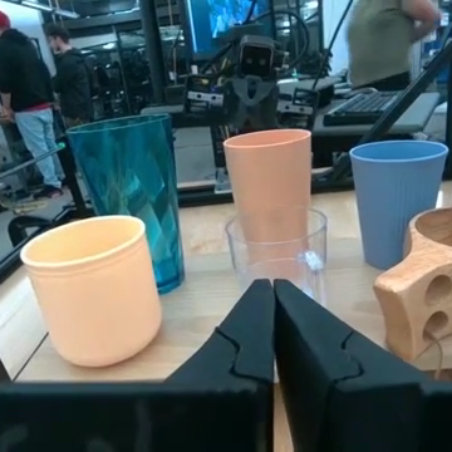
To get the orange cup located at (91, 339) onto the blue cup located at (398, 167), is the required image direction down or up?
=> up
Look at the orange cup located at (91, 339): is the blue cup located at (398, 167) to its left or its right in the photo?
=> right
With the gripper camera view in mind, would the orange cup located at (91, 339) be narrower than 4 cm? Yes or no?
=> no
